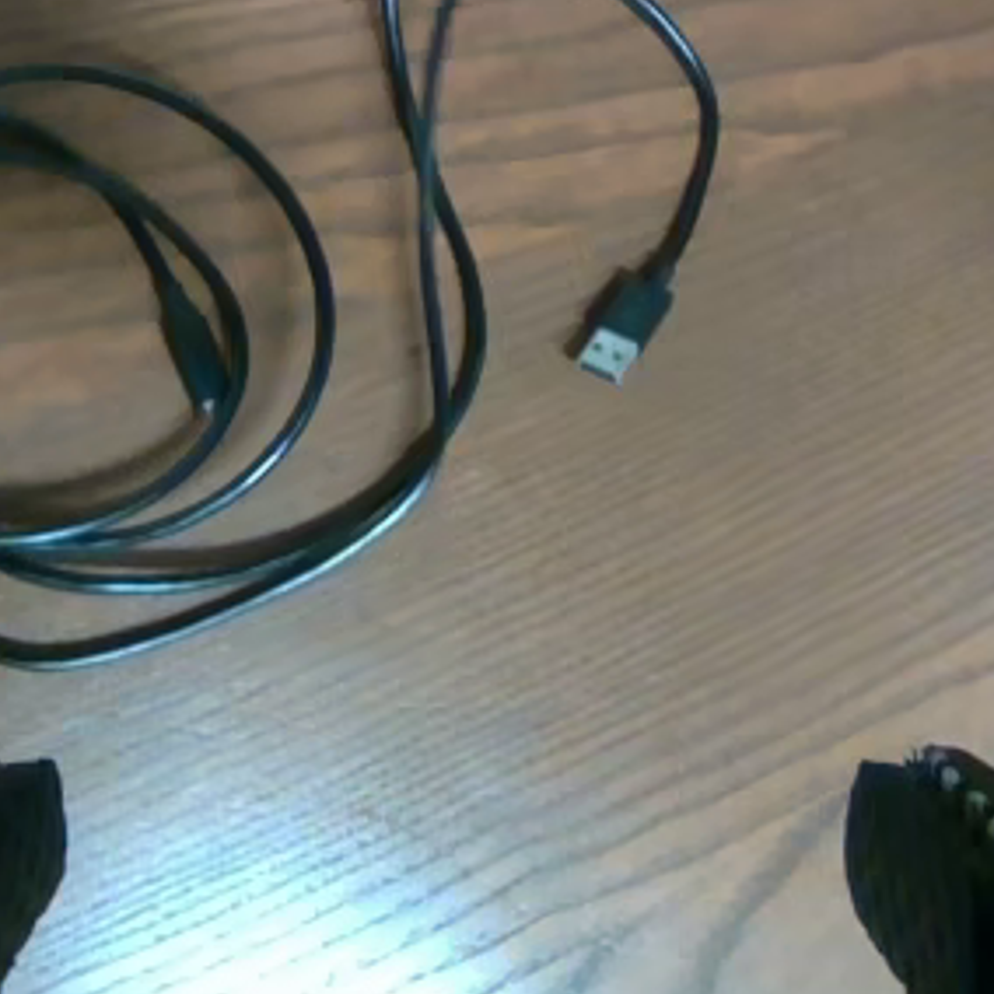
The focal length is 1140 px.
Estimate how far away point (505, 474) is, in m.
0.308
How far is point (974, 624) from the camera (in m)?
0.353
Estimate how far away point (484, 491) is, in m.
0.305
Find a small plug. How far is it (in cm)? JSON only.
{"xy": [638, 295], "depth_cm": 31.8}
